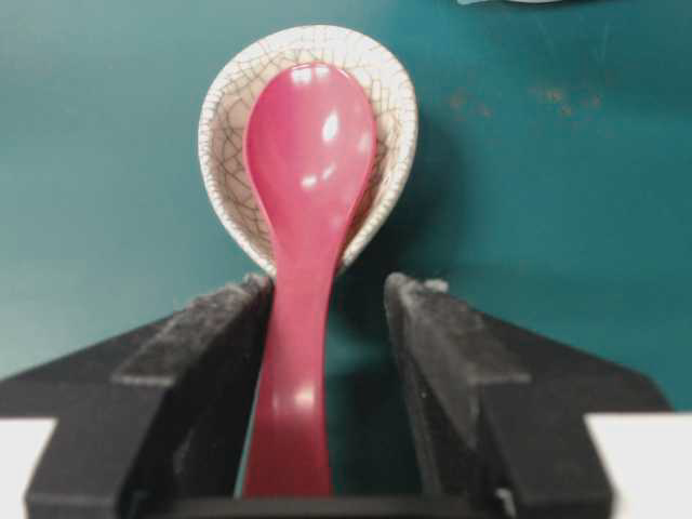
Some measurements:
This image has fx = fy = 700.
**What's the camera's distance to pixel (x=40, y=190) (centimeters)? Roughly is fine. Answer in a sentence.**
The camera sees pixel (x=40, y=190) at a depth of 23cm.

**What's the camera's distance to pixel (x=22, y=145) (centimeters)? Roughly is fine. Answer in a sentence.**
The camera sees pixel (x=22, y=145) at a depth of 24cm.

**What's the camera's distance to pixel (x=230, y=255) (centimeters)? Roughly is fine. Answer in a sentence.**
The camera sees pixel (x=230, y=255) at a depth of 21cm.

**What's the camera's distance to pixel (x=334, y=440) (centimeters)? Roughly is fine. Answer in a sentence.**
The camera sees pixel (x=334, y=440) at a depth of 18cm.

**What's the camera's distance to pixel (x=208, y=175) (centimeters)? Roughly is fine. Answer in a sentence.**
The camera sees pixel (x=208, y=175) at a depth of 20cm.

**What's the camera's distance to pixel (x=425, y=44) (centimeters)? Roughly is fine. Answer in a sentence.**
The camera sees pixel (x=425, y=44) at a depth of 25cm.

